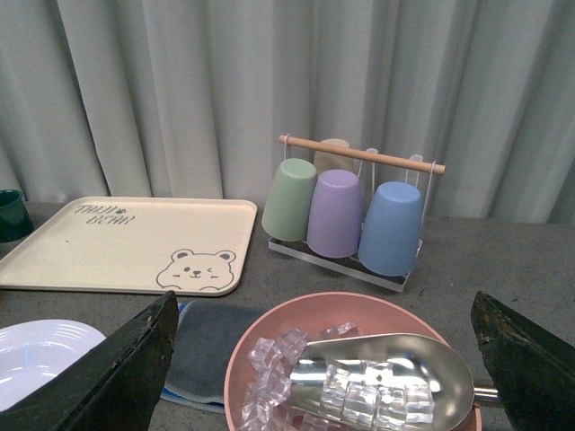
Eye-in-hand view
Of the cup rack at <361, 153> and the metal scoop at <358, 377>, which sits deeper in the scene? Format: JSON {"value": "cup rack"}
Give me the range from the camera to the spot at <79, 127>. I need it in centimetres. Format: JSON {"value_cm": 65.9}
distance camera the spot at <361, 153>
I need it in centimetres. Format: JSON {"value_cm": 52.5}
Give me the range from the camera to the plate at <36, 355>. I need it in centimetres. Format: JSON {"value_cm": 40.4}
How far off is the plate at <36, 355> from the cup rack at <361, 153>? I need it in centimetres. Format: JSON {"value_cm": 48.3}
